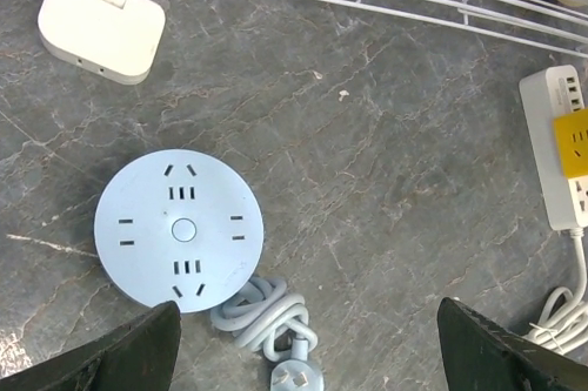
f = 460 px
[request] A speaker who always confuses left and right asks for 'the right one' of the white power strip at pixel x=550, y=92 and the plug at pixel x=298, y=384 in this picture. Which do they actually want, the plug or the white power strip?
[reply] the plug
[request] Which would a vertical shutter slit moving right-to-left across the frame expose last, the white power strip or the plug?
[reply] the plug
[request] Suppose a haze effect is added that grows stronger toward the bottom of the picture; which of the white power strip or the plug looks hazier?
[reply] the plug
